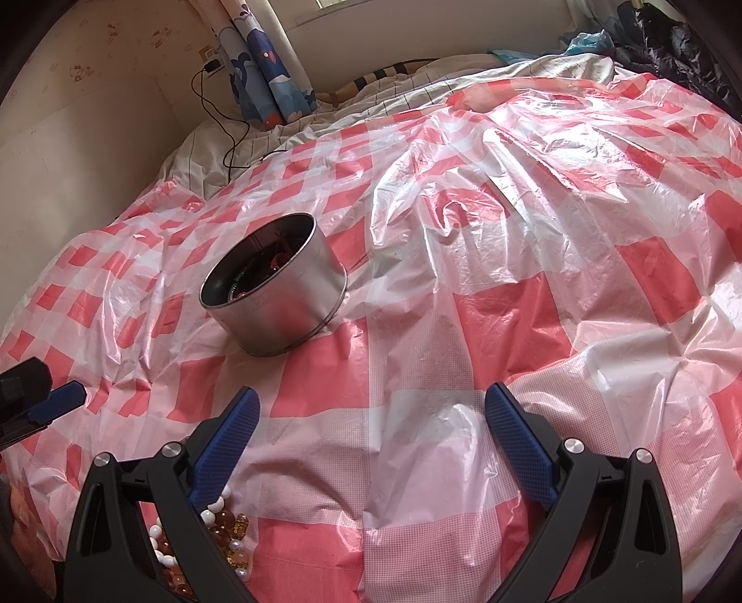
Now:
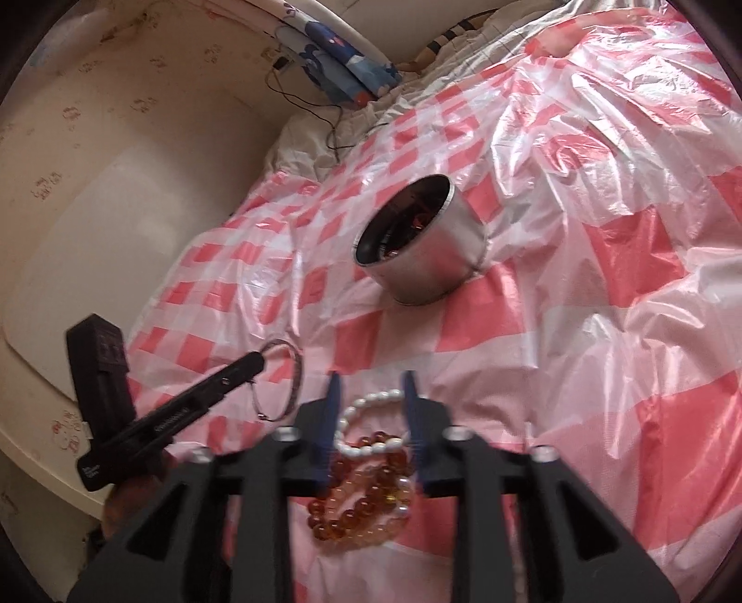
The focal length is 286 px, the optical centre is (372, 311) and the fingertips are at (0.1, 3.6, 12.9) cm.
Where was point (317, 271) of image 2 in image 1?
[175, 298]
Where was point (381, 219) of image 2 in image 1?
[240, 254]
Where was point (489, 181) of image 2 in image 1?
[361, 227]
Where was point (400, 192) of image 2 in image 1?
[264, 227]
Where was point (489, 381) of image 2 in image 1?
[324, 458]
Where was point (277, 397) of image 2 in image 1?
[123, 434]
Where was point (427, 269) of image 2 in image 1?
[271, 318]
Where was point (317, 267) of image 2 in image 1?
[175, 294]
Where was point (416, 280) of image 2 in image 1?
[258, 329]
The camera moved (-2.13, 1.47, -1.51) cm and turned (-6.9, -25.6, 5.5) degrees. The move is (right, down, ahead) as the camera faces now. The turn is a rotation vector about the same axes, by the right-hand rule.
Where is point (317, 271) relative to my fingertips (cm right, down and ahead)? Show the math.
In image 1: (175, 298)
Lens distortion: too large to triangulate
Depth by eye: about 36.5 cm
Right of the camera: about -7.2 cm
Down from the camera: about -5.3 cm
Offset = (right, down, depth) - fingertips = (-7.2, -5.3, 36.5) - (0.1, 3.6, 12.9) = (-7.3, -8.9, 23.6) cm
Between the fingers? no
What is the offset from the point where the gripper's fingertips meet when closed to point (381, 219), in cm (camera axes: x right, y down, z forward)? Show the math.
In image 1: (240, 254)
Lens distortion: too large to triangulate
Depth by eye: about 24.8 cm
Right of the camera: about 0.8 cm
Down from the camera: about -8.3 cm
Offset = (right, down, depth) - fingertips = (0.8, -8.3, 24.8) - (0.1, 3.6, 12.9) = (0.7, -11.9, 11.9) cm
Between the fingers? no
